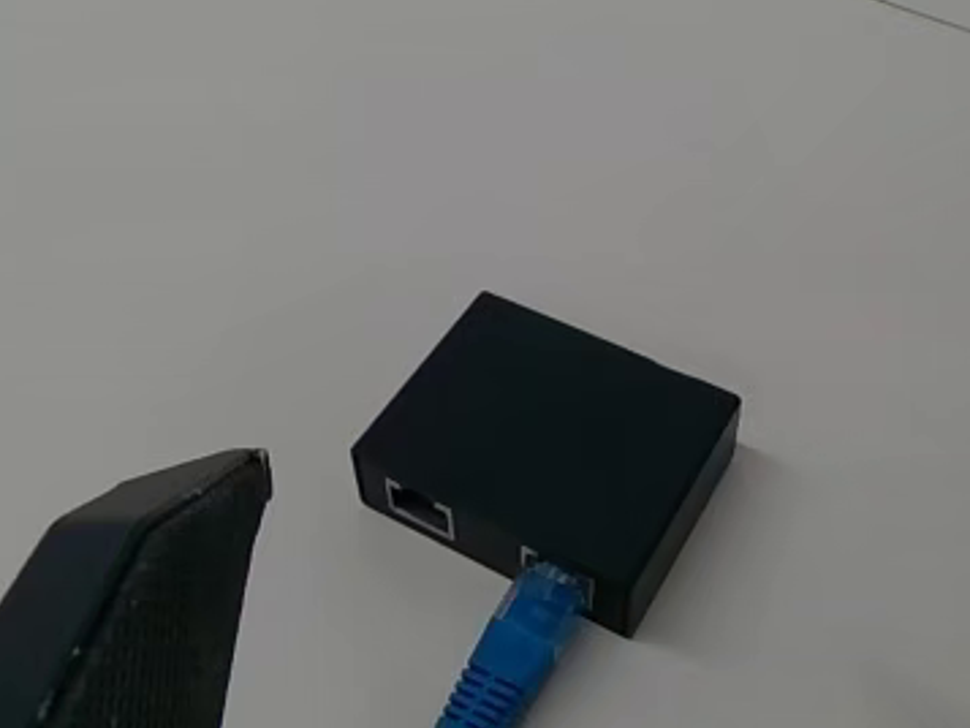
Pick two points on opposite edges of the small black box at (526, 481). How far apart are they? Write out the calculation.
Actual size ≈ 4.3 cm
Opposite edges: (486, 562), (599, 340)
Apparent size = √((599 − 486)² + (562 − 340)²) = 249 px
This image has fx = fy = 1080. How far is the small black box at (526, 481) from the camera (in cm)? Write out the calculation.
Distance from the camera = focal length × actual size ÷ apparent size = 1080 × 4.3 ÷ 249 = 18.7 cm
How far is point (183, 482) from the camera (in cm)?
8.9
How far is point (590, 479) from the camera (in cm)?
17.2
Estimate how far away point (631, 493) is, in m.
0.170
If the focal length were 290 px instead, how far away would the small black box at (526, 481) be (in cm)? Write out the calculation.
Distance from the camera = focal length × actual size ÷ apparent size = 290 × 4.3 ÷ 249 = 5.0 cm
